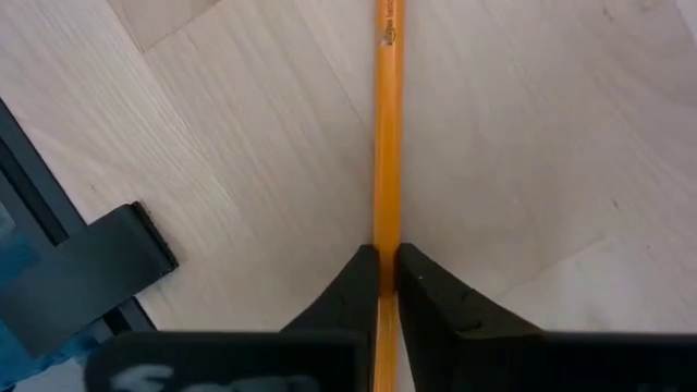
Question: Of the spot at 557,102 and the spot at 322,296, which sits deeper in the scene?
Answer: spot at 557,102

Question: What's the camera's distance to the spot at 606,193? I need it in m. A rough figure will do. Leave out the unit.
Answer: 0.10

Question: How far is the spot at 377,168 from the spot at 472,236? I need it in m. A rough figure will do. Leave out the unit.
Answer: 0.03

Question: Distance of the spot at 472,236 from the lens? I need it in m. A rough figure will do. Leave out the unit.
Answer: 0.10

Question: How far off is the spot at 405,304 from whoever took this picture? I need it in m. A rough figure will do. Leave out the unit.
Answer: 0.09

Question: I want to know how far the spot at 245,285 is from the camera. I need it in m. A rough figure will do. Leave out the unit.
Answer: 0.10

